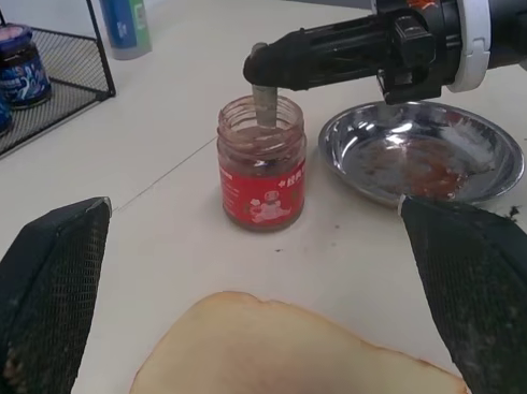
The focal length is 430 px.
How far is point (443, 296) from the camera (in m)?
0.082
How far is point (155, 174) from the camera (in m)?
0.365
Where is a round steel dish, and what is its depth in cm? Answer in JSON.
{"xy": [423, 151], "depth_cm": 33.6}
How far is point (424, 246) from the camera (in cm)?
8.8
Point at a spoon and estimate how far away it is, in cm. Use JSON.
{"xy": [264, 110], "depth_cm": 26.4}
